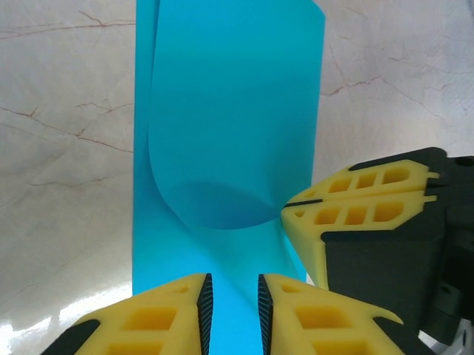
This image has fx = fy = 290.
**Quick sanity check: is the teal-blue sheet at (227, 78) closer than 4.1 cm to the end effector tips?**
no

